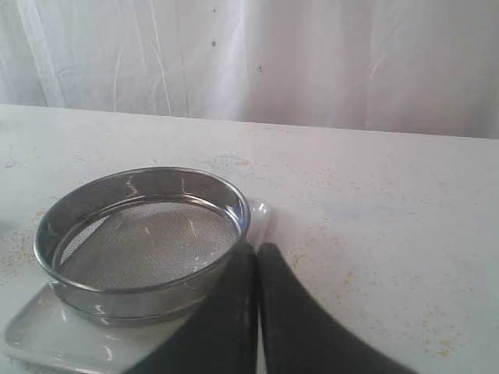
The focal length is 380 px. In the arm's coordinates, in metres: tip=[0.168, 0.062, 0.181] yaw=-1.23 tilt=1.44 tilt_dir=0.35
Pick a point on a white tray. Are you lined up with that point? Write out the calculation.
White tray: at (40, 335)
Going straight down, the gripper lands: below the picture
Offset right in the picture ~ -0.179 m
Offset up in the picture ~ 0.135 m
Picture right, in the arm's axes = (cos(yaw), sin(yaw)) = (cos(-1.23), sin(-1.23)) = (0.334, -0.942)
Picture up, in the arm's axes = (-sin(yaw), cos(yaw)) = (0.942, 0.334)
Move = offset right * picture right + offset up * picture up = -0.179 * (0.334, -0.942) + 0.135 * (0.942, 0.334) = (0.067, 0.214) m
Target = tip + move = (0.168, 0.062) + (0.067, 0.214) = (0.235, 0.276) m
Distance to move = sqrt(0.067**2 + 0.214**2) = 0.224 m
Lined up (within 0.02 m)? 0.224 >= 0.02, so no
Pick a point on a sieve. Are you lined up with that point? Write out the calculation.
Sieve: at (144, 238)
Going straight down, the gripper lands: below the picture
Offset right in the picture ~ -0.120 m
Offset up in the picture ~ 0.260 m
Picture right, in the arm's axes = (cos(yaw), sin(yaw)) = (cos(-1.23), sin(-1.23)) = (0.334, -0.942)
Picture up, in the arm's axes = (-sin(yaw), cos(yaw)) = (0.942, 0.334)
Move = offset right * picture right + offset up * picture up = -0.120 * (0.334, -0.942) + 0.260 * (0.942, 0.334) = (0.205, 0.200) m
Target = tip + move = (0.168, 0.062) + (0.205, 0.200) = (0.373, 0.262) m
Distance to move = sqrt(0.205**2 + 0.200**2) = 0.286 m
Lined up (within 0.02 m)? 0.286 >= 0.02, so no
